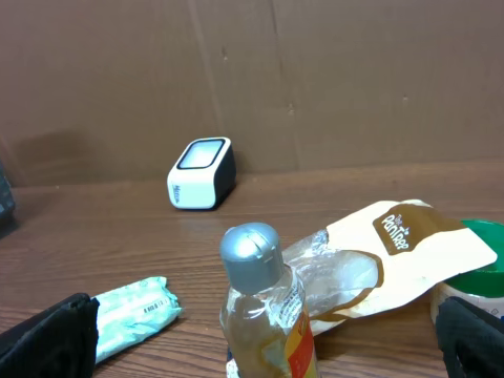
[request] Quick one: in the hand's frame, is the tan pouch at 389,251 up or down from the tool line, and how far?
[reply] down: 9.8 cm
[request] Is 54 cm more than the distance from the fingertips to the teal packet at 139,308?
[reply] yes
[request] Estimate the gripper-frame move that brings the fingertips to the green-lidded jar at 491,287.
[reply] right: 14.6 cm, down: 8.5 cm and forward: 10.9 cm
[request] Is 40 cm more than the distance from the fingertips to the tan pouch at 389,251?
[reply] yes
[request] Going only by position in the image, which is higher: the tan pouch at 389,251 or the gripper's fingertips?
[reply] the tan pouch at 389,251
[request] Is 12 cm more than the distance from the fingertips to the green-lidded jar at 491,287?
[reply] no
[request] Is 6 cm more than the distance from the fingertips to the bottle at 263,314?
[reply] no
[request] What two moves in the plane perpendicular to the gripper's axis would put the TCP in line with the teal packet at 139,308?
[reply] left: 14.1 cm and down: 18.5 cm
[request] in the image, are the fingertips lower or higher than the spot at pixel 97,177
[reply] lower
